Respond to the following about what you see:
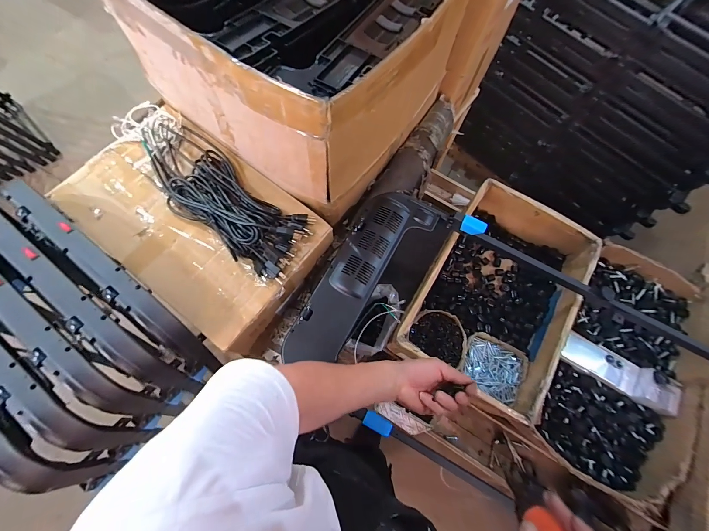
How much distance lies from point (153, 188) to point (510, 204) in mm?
966

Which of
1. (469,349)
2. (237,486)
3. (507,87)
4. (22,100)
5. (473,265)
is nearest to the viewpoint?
(237,486)

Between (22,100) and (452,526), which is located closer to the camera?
(452,526)

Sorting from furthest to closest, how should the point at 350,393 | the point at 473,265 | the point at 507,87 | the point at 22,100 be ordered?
1. the point at 22,100
2. the point at 507,87
3. the point at 473,265
4. the point at 350,393

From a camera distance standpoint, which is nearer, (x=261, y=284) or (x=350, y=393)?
(x=350, y=393)

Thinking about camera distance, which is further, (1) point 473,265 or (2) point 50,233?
(1) point 473,265

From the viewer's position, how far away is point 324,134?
49.1 centimetres

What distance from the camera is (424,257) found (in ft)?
3.328

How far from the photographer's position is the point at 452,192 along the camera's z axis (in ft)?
3.663

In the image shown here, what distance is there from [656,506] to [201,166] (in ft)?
3.880

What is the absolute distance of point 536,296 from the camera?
34.55 inches

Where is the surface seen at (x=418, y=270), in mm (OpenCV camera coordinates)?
(216, 17, 1035)

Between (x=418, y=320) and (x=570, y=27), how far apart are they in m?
1.367

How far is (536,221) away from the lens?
904mm

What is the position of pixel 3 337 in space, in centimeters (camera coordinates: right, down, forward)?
(-54.5, 11.2, 47.5)

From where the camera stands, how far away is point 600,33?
1113mm

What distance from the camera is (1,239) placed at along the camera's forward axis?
52.4cm

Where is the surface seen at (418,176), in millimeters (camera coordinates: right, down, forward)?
(172, -240, 822)

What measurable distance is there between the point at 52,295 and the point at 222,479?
0.536 meters

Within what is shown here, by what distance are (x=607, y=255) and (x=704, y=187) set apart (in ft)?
2.902

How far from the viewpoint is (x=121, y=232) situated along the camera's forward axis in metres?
0.657

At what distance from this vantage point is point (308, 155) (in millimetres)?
555

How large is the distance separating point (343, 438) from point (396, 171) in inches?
44.23
